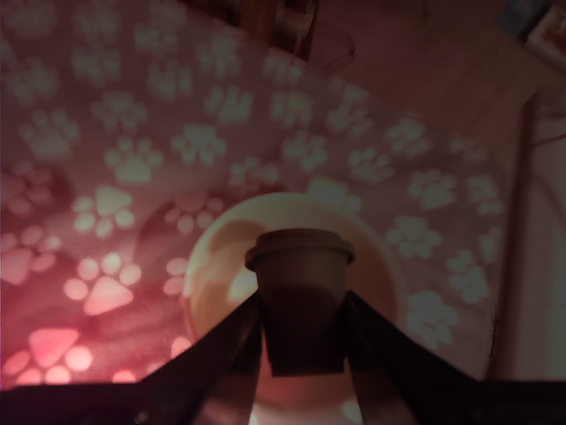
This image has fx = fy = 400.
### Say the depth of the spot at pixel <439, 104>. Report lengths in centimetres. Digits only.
131.3

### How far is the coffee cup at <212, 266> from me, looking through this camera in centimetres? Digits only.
15.5

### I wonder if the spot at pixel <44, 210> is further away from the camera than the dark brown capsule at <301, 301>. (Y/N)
Y

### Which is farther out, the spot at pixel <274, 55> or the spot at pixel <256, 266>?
spot at pixel <274, 55>

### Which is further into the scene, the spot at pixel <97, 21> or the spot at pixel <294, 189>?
spot at pixel <97, 21>

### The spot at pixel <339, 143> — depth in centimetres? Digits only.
27.7

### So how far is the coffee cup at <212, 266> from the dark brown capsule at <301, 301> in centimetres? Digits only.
5.5

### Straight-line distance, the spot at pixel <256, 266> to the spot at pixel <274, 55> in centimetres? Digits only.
23.1

